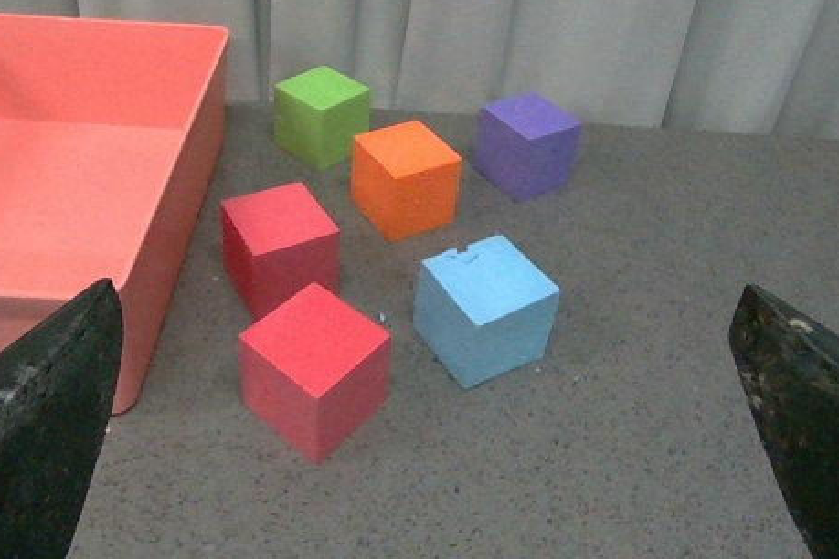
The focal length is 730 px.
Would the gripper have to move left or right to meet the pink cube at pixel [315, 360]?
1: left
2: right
1
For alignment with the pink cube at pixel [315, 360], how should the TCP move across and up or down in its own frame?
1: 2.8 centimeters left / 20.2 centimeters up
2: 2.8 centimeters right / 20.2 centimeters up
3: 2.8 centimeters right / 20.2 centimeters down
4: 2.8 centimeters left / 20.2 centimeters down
4
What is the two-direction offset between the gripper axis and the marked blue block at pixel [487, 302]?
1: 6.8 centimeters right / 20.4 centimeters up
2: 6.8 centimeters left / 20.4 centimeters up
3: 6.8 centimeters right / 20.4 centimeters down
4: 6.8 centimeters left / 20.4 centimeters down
3
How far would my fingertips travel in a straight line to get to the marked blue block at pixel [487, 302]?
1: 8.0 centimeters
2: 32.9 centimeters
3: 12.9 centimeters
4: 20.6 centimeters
2
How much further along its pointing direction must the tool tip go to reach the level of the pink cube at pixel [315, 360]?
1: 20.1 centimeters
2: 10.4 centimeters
1
